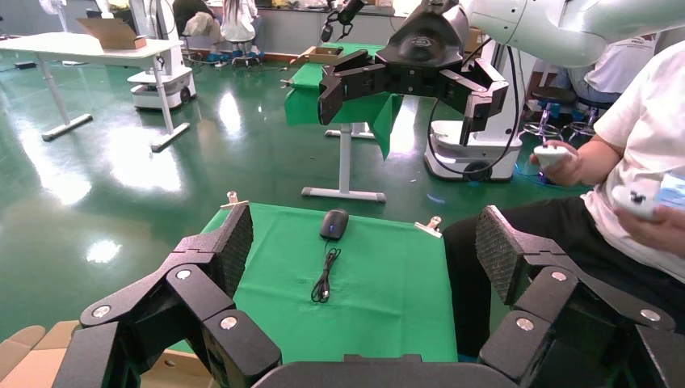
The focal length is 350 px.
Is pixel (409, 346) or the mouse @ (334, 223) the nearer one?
pixel (409, 346)
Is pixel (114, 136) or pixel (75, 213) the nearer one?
pixel (75, 213)
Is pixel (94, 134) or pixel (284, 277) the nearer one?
pixel (284, 277)
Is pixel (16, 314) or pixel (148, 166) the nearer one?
pixel (16, 314)
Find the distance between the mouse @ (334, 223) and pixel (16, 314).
1.54 meters
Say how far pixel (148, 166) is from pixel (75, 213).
0.61 meters
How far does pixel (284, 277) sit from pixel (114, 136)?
2.87 meters
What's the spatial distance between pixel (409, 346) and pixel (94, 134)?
3.27 meters
